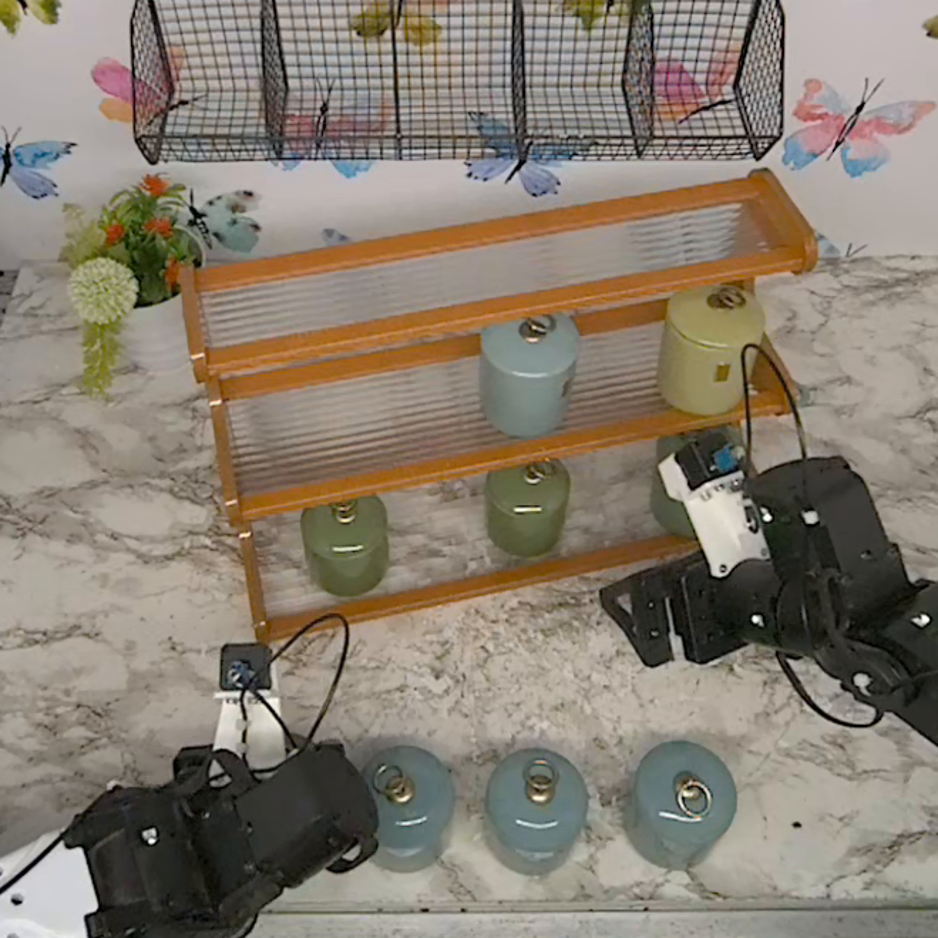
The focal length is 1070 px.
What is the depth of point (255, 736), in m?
0.722
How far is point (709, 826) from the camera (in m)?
0.784
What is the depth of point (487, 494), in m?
0.957
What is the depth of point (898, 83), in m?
1.078
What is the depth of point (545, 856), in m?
0.812
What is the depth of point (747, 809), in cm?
86.5
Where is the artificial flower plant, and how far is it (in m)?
(131, 246), 1.053 m
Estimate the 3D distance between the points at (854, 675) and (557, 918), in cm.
36.7
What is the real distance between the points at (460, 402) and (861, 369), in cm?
49.3
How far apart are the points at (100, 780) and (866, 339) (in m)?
0.887
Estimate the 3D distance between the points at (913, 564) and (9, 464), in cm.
88.5
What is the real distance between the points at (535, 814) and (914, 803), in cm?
32.3
